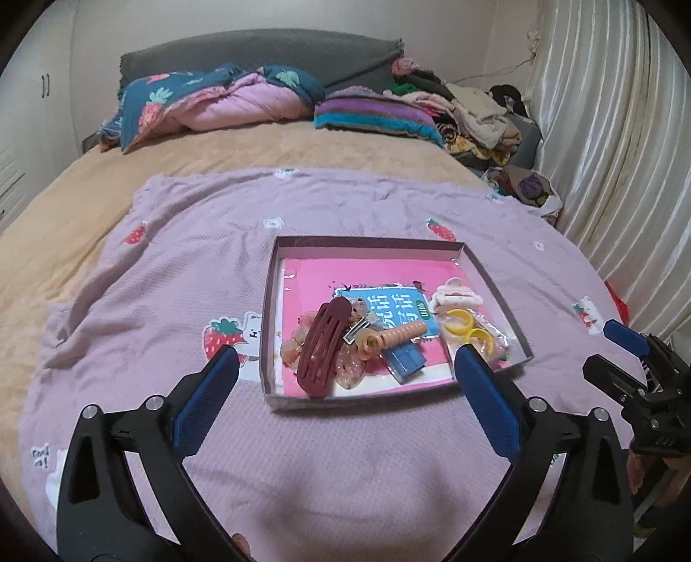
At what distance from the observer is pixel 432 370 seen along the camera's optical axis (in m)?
0.270

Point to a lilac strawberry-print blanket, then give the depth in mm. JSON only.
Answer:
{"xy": [173, 268], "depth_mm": 310}

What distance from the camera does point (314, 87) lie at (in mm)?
1016

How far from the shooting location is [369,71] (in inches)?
60.04

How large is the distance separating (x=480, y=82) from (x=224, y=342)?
256.8cm

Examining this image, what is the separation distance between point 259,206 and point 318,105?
0.860 metres

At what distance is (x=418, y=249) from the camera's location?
406mm

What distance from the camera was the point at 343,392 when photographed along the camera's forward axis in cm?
24.3

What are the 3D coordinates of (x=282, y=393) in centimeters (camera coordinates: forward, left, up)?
(23.2, 6.0, -11.3)

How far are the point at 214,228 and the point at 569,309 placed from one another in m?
0.648

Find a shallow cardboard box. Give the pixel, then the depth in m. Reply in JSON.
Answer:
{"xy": [372, 242], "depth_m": 0.387}

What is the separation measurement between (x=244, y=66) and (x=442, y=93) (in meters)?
1.376

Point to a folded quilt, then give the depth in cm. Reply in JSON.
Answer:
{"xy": [216, 102], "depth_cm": 86.8}

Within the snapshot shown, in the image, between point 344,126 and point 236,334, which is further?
point 344,126

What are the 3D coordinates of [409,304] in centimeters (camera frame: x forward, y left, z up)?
(33.9, -8.4, -3.7)

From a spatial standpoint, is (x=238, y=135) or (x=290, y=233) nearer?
(x=290, y=233)

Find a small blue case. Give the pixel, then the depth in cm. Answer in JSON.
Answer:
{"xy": [404, 363], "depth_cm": 24.8}

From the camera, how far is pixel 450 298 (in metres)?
0.317

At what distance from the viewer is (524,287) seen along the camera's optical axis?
39.1 cm

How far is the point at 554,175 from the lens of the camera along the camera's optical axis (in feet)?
4.361

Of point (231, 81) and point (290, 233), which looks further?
point (231, 81)

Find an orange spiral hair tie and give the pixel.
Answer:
(395, 335)

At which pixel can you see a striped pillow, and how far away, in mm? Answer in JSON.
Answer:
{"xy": [376, 113], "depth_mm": 1003}
